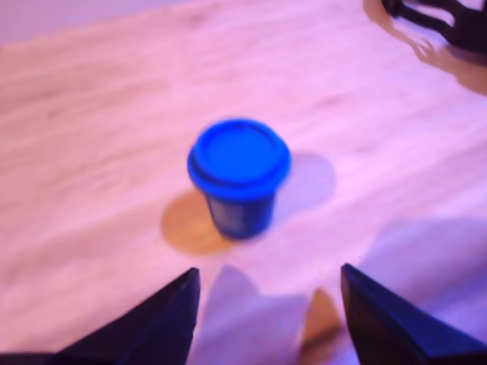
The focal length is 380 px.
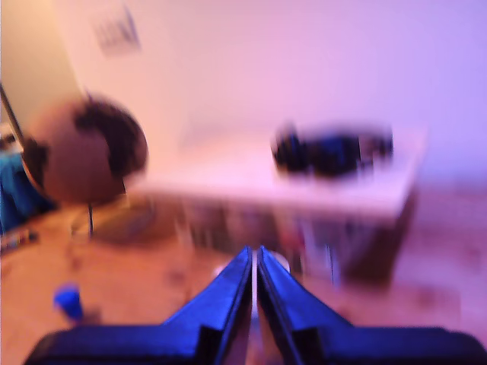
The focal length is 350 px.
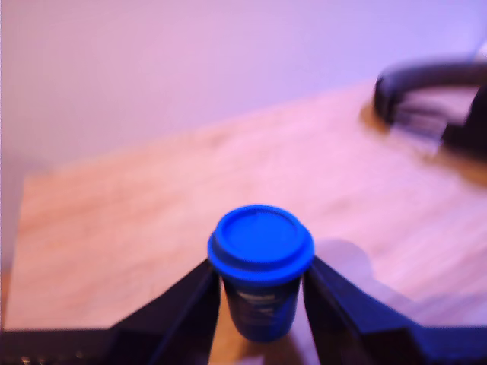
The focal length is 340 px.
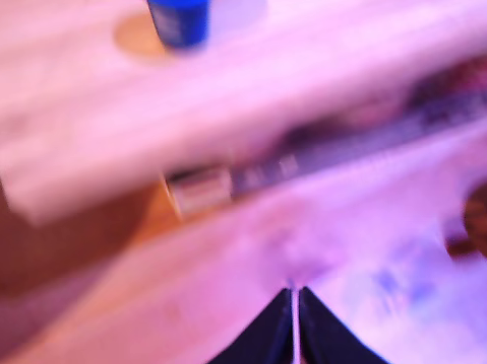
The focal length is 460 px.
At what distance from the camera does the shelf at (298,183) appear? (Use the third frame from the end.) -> ~486 mm
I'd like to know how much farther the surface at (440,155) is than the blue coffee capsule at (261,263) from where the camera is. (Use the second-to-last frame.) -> ~146 mm
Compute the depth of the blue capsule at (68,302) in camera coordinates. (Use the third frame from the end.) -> ~496 mm
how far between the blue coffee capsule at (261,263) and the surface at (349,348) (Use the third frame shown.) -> ~32 mm
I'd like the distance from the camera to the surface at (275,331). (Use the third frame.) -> ~124 mm
